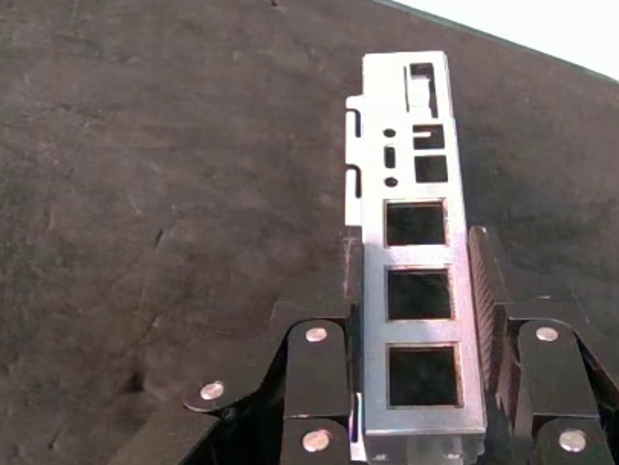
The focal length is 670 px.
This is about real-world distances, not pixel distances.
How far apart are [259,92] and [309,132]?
19mm

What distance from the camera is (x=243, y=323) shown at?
6.69 inches

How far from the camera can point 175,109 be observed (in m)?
0.19

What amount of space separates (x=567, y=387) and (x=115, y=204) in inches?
4.64

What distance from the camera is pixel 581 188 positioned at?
9.68 inches

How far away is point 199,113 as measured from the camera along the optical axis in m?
0.19

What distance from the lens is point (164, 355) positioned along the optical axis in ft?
0.52

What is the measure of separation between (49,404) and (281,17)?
141 millimetres

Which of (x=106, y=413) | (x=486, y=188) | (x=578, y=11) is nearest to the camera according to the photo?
(x=106, y=413)

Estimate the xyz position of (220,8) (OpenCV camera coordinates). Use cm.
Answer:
(-2.7, -7.1, 21.5)

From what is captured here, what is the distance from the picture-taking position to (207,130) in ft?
0.63

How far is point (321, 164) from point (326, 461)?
0.404 ft

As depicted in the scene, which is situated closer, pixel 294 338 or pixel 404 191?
pixel 294 338

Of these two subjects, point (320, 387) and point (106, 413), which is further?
point (106, 413)

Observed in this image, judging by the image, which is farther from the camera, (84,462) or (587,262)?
(587,262)

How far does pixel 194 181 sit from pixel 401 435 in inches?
3.50

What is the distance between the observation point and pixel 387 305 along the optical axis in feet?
0.50

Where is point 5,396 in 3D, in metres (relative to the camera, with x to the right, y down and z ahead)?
(-0.062, 0.034, 0.144)

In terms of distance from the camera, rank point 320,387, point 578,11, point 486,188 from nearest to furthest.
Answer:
point 320,387, point 486,188, point 578,11

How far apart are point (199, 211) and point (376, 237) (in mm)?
49

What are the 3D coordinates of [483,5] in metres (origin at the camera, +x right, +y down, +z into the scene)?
(0.109, -0.141, 0.406)

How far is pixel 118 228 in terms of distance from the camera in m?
0.17

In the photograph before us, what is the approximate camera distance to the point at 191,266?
0.17m
